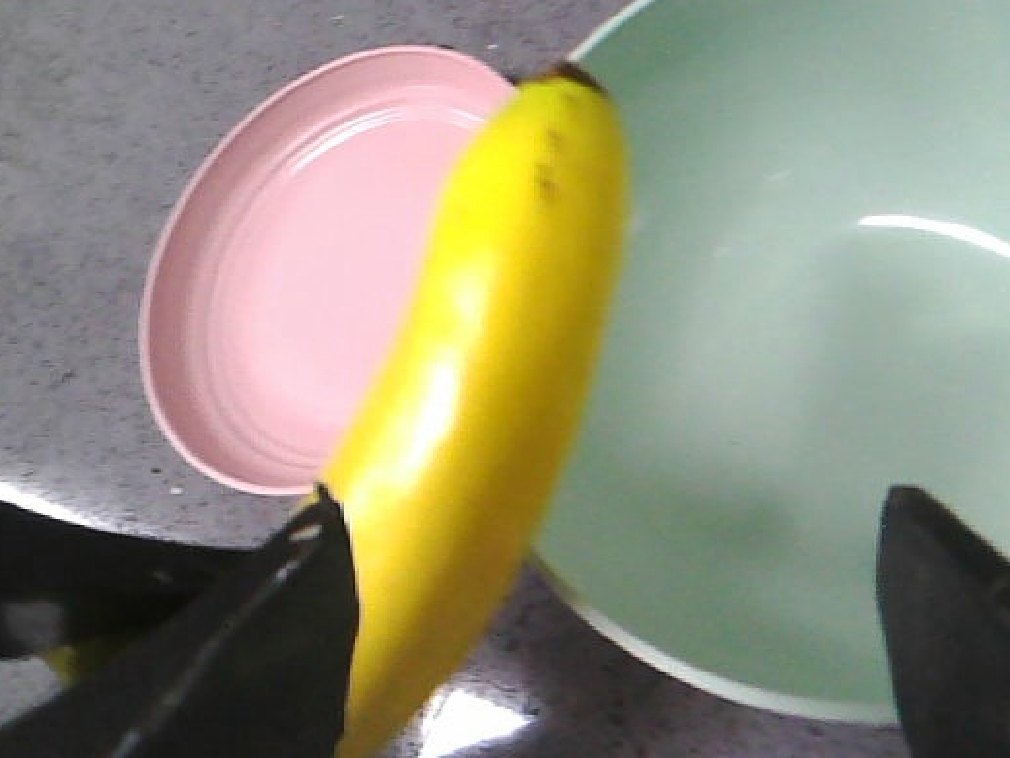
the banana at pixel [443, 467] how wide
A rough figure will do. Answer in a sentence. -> It's about 4 centimetres across.
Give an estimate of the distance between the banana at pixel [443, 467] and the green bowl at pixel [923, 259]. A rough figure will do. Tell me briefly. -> About 18 centimetres.
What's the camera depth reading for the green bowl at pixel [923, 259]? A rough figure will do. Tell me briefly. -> Maybe 30 centimetres.
